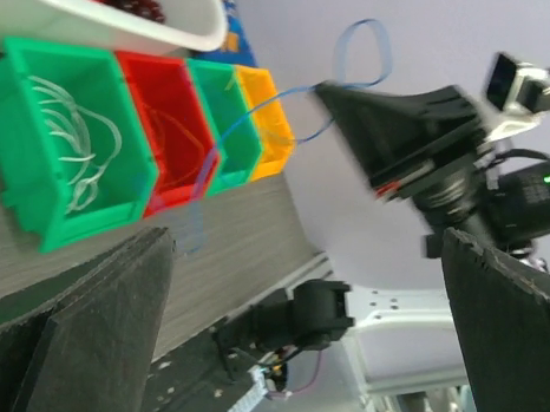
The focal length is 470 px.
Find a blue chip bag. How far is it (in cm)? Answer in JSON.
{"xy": [236, 52], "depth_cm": 86.4}
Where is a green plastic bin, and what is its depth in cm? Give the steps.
Pixel: (5, 100)
Edges: (26, 40), (97, 232)
Apparent span = sqrt((97 - 26)^2 + (232 - 40)^2) = 205 px
True span ≈ 18.4 cm
Distance from the camera = focal length * true span / apparent span = 470 * 18.4 / 205 = 42.2 cm
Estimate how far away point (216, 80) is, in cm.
69.0
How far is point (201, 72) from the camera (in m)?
0.643
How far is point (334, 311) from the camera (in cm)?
60.8
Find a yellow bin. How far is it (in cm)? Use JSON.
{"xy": [277, 141], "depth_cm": 81.4}
